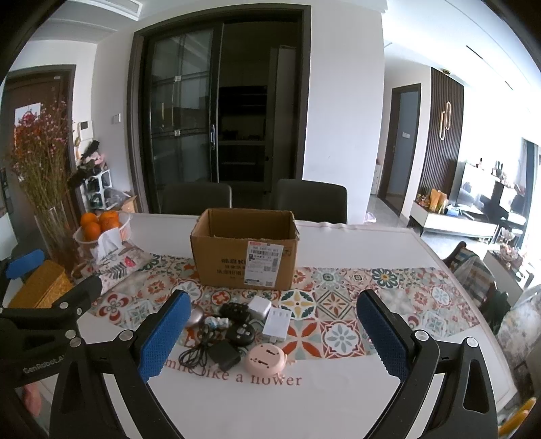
distance the cardboard box at <239, 247> and the round pink plastic gadget at <265, 360>
Measure in cm. Leave out the unit.
23.9
Can you tell how far the cardboard box at <239, 247> is from the camera? Measure in cm. Leave out the unit.
44.6
I need the width of the cardboard box at <239, 247>. Measure in cm. Leave out the unit.
23.6
